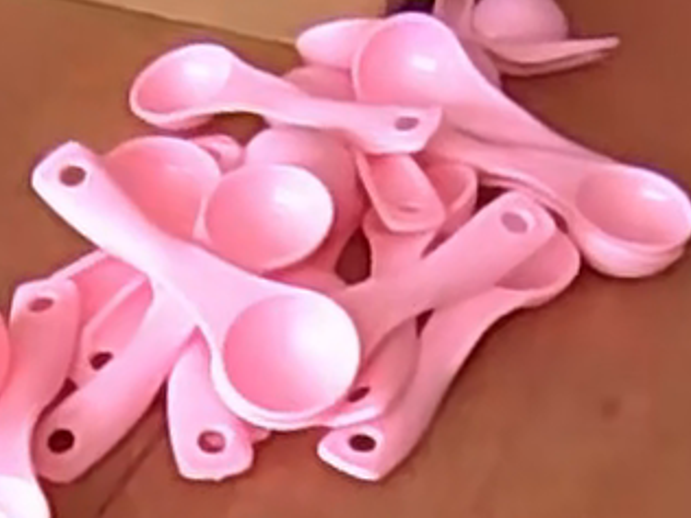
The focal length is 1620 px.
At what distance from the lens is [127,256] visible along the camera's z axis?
1.466 feet

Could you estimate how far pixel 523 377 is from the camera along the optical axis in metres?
0.454

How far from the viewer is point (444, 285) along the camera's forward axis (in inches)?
17.88

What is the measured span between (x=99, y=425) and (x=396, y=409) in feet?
0.255

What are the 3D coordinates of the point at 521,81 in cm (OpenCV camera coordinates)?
(6.3, -6.4, 58.3)

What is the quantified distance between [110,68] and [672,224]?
0.680 ft

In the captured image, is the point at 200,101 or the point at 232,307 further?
the point at 200,101

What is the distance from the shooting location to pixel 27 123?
1.780 ft

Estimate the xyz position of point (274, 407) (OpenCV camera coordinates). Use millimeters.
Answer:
(-18, 38, 415)

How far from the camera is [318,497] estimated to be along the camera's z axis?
1.345 feet

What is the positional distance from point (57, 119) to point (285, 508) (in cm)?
19.6

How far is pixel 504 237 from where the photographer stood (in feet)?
1.520

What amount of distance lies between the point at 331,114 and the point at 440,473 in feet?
0.442

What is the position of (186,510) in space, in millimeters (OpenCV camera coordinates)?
(-40, 63, 404)

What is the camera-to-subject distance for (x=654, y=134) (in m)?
0.578

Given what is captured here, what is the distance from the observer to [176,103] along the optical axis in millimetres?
533

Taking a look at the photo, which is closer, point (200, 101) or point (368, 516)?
point (368, 516)

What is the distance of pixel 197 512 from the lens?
40.4 cm

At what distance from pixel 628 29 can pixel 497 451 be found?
261 mm
